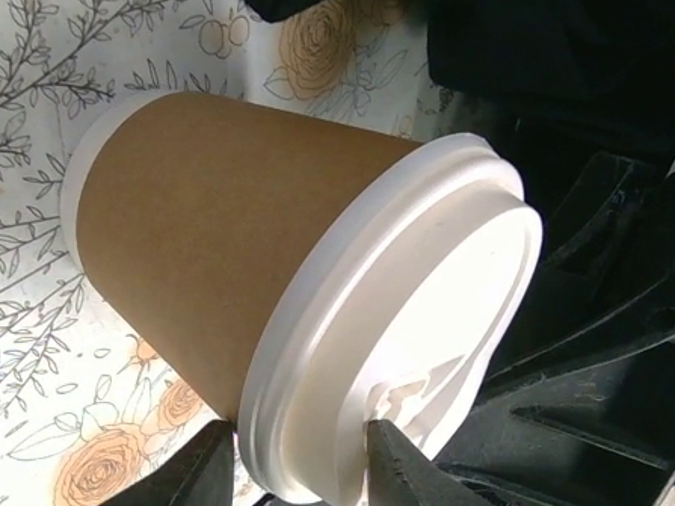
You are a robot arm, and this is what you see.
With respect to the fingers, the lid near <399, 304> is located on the right.
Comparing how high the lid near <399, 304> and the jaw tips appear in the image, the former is higher.
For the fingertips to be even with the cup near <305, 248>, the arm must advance 1.0cm.
